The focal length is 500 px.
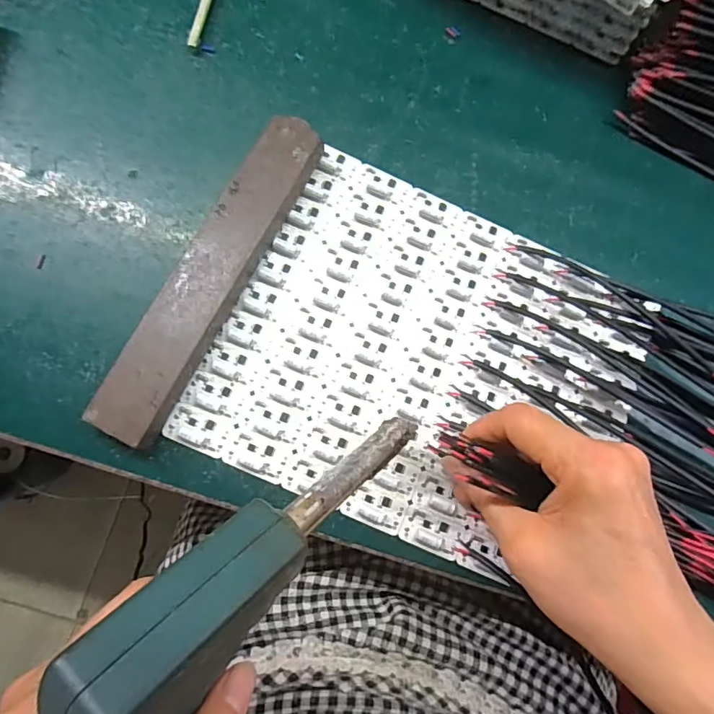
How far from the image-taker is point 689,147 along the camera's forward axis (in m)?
0.341

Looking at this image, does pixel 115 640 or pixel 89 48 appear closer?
pixel 115 640

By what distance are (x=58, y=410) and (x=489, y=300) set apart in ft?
0.824

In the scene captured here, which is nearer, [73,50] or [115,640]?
[115,640]

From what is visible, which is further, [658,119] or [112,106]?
[658,119]

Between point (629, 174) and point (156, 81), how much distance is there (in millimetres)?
310

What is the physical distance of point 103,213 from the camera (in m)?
0.290

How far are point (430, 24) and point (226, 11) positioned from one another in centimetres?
13.3

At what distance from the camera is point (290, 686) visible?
28.0 centimetres

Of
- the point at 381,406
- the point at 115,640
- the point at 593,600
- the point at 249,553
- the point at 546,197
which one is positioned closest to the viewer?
the point at 115,640

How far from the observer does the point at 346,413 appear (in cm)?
28.5

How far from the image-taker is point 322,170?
30.8 cm

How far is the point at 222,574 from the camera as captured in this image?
0.162m

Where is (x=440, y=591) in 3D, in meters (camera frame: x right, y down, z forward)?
(0.055, 0.154, 0.330)

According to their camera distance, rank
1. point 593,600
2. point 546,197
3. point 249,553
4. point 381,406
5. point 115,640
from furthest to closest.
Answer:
1. point 546,197
2. point 381,406
3. point 593,600
4. point 249,553
5. point 115,640

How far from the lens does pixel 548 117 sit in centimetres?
33.7

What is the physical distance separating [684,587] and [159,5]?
1.386ft

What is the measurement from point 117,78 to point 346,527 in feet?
0.971

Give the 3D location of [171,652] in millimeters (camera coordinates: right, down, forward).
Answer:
(-53, 84, 143)

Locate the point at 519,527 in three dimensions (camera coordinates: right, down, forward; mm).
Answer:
(73, 76, 225)

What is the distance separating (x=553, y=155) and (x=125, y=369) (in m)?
0.296

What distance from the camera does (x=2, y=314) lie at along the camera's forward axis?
27.1 centimetres

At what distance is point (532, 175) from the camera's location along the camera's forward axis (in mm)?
330
